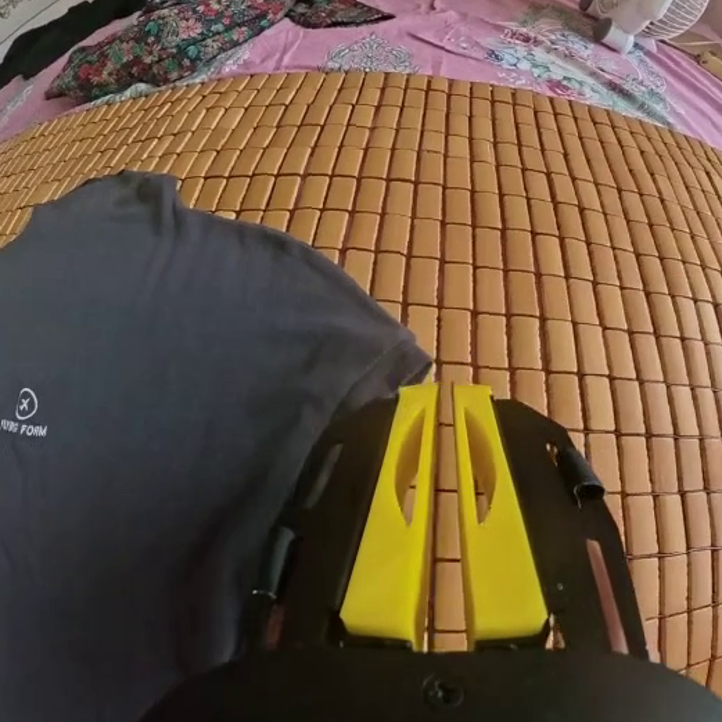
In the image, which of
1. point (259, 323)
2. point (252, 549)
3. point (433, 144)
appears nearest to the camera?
point (252, 549)

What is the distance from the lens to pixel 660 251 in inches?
10.36

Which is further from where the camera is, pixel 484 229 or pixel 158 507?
pixel 484 229

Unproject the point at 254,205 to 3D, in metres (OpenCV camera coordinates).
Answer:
(-0.092, -0.128, 0.311)

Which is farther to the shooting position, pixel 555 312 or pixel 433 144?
pixel 433 144

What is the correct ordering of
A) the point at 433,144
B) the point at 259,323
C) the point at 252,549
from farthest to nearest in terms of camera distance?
the point at 433,144 → the point at 259,323 → the point at 252,549

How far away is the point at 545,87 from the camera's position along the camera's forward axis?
1.248 ft

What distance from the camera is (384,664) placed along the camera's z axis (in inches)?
1.77

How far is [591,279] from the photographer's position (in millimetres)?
257

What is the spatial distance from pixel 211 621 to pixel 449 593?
13.9 cm

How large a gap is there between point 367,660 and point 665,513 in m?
0.241

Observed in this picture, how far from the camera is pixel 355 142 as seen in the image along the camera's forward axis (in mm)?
334

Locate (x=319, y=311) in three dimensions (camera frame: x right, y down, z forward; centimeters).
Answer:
(-2.8, -3.3, 25.9)

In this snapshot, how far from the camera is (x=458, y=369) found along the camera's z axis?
238 mm

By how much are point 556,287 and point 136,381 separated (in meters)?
0.309

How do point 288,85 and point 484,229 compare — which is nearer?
point 484,229

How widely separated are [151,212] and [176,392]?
0.177 m

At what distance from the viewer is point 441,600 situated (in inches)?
7.19

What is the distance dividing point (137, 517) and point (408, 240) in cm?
26.6

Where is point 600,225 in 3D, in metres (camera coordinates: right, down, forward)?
(0.198, -0.121, 0.277)

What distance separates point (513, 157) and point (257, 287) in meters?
0.255

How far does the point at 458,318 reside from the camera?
25.2 centimetres

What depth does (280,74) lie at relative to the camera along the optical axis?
40.8 cm
